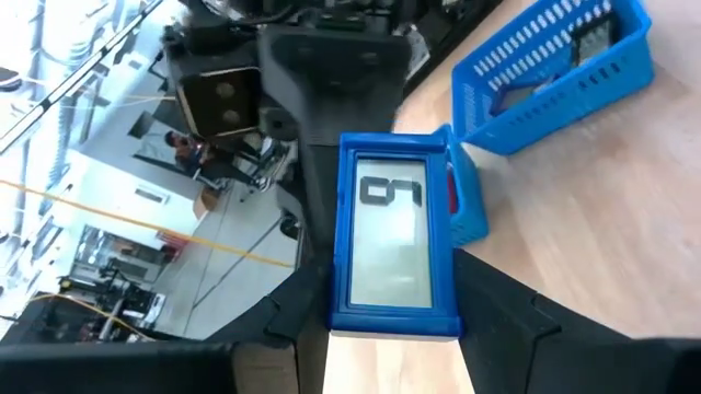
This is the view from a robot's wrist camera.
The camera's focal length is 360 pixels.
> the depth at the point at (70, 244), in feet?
10.8 feet
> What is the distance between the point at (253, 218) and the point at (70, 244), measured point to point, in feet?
5.6 feet
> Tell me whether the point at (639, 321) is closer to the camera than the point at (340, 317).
Nope
